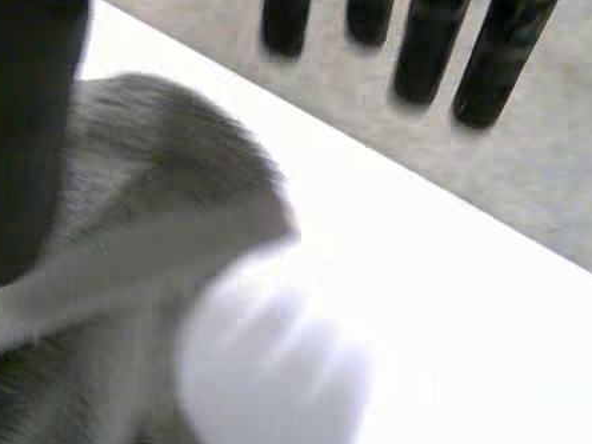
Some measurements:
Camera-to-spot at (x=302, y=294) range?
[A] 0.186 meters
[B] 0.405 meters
[B] 0.405 meters
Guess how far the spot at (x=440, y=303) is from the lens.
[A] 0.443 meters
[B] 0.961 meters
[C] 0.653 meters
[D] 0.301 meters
[A] 0.443 meters
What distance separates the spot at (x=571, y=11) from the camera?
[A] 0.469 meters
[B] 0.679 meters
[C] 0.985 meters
[A] 0.469 meters
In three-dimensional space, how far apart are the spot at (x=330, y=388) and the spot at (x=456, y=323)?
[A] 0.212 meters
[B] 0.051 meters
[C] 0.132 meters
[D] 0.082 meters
[C] 0.132 meters
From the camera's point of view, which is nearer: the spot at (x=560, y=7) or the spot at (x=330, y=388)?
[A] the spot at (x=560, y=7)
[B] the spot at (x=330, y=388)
[B] the spot at (x=330, y=388)
